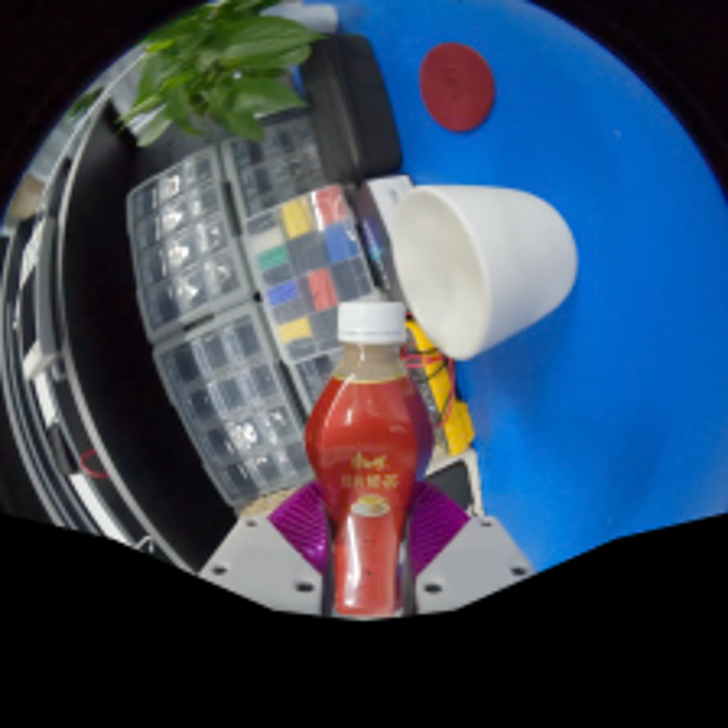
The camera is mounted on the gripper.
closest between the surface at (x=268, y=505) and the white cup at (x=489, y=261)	The white cup at (x=489, y=261)
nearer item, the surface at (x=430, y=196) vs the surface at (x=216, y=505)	The surface at (x=430, y=196)
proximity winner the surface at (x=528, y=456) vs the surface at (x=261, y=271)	The surface at (x=528, y=456)
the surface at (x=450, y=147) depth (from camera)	17.2 centimeters
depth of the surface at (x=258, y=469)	38.9 centimeters
